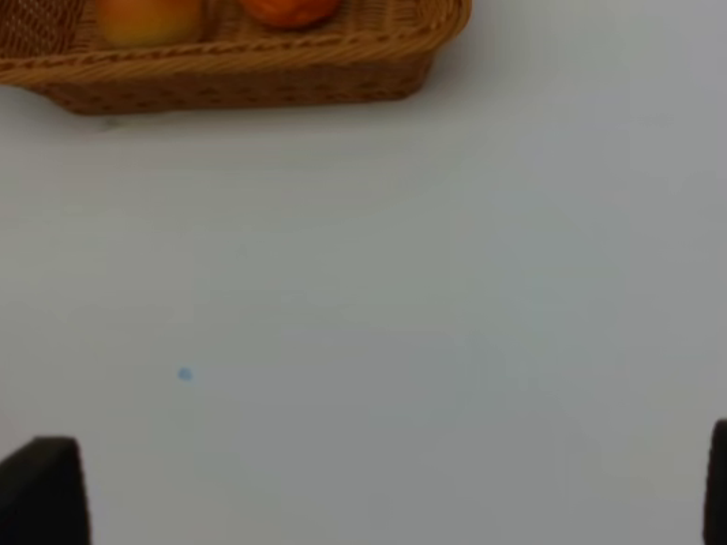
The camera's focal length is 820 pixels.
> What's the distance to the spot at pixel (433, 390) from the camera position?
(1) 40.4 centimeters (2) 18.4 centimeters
1
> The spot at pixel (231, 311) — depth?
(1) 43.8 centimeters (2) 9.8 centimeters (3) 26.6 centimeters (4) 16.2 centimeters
1
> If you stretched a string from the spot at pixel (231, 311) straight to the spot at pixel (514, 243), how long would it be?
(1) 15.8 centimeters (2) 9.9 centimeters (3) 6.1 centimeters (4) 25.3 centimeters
1
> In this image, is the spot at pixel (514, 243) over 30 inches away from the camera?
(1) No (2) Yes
1
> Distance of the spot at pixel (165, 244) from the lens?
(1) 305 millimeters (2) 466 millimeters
2
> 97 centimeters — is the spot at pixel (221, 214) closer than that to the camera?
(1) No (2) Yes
2
